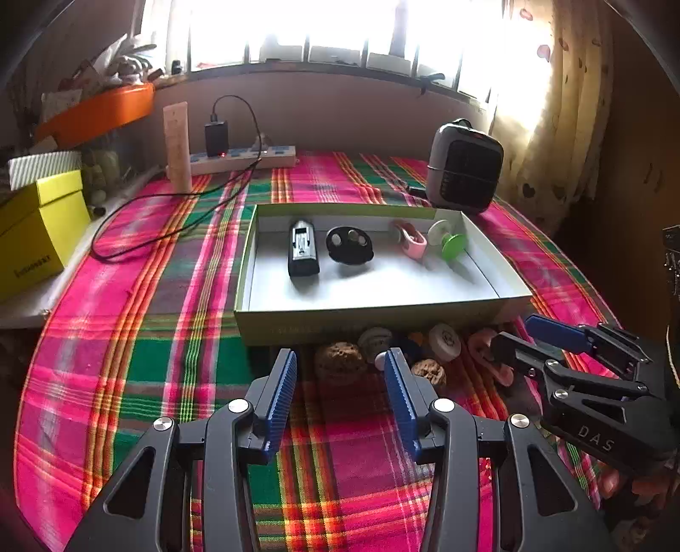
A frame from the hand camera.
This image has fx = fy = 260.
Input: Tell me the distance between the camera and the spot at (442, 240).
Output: approximately 25.9 cm
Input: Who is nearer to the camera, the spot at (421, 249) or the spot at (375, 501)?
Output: the spot at (375, 501)
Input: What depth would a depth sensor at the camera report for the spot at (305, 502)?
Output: approximately 10.3 cm
